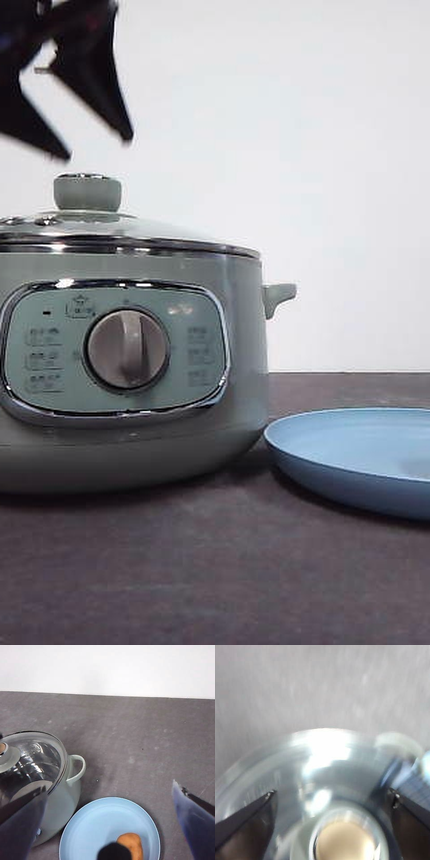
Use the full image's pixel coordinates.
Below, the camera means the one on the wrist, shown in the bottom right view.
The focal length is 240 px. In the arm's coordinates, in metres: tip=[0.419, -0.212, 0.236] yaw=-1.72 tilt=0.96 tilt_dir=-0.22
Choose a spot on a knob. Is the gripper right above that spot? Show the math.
Knob: at (345, 845)
Spot straight below the gripper: (327, 818)
Error right in the image: about 0.012 m
Error up in the image: about -0.017 m
Image right, in the arm's axes = (cos(yaw), sin(yaw)) = (cos(-1.72), sin(-1.72)) = (-0.149, -0.989)
Image up, in the arm's axes = (-sin(yaw), cos(yaw)) = (0.989, -0.149)
Move = error right * image right + error up * image up = 0.012 * (-0.149, -0.989) + (-0.017) * (0.989, -0.149) = (-0.019, -0.009) m
Goal = tip + move = (0.419, -0.212) + (-0.019, -0.009) = (0.400, -0.221) m
Distance to move = sqrt((-0.019)^2 + (-0.009)^2) = 0.021 m
Lined up (within 0.02 m)? 0.021 >= 0.02, so no
